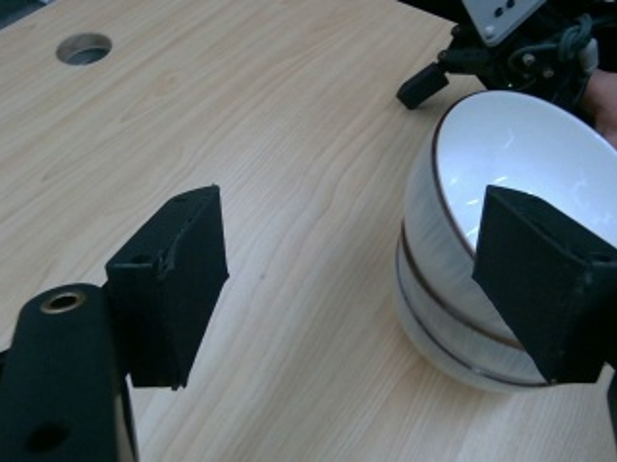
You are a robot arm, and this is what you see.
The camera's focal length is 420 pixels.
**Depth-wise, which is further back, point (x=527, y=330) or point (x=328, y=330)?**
point (x=328, y=330)

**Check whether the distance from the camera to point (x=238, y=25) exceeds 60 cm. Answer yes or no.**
No.

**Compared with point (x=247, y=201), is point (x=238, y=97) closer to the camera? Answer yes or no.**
No.

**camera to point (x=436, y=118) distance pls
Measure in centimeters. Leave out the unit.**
35.4

